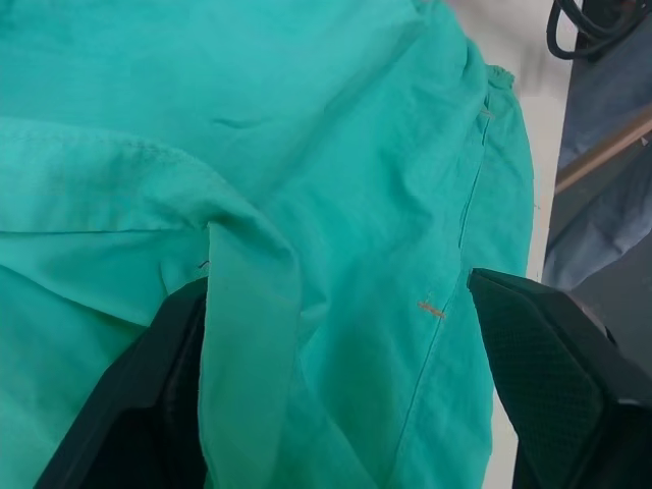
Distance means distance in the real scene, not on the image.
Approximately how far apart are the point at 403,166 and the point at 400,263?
46mm

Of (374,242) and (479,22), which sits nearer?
(374,242)

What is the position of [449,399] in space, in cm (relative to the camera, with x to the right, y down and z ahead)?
(4.0, 4.9, 13.0)

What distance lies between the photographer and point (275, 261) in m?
0.102

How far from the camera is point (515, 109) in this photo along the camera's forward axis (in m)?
0.226

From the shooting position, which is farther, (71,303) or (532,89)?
(532,89)

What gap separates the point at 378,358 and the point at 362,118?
102 millimetres

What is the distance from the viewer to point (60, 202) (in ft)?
0.290

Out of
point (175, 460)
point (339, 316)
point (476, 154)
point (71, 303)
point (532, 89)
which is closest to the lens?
point (175, 460)

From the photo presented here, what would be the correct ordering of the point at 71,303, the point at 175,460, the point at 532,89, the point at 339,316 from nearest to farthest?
1. the point at 175,460
2. the point at 71,303
3. the point at 339,316
4. the point at 532,89

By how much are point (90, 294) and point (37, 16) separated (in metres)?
0.090

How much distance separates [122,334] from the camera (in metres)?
0.091

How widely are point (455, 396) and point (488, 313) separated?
1.94 inches

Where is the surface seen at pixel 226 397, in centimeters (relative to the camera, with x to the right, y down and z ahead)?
(-1.7, 2.6, 7.1)

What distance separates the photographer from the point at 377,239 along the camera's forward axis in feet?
0.500

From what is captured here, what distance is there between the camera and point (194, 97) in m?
0.131

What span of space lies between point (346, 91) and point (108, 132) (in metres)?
0.106

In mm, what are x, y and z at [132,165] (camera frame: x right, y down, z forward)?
(-44, -19, 93)

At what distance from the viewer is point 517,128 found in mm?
218

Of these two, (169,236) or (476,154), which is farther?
(476,154)

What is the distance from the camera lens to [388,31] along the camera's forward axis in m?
0.191

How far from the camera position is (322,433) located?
104 millimetres

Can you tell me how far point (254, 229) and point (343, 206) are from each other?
0.061 m
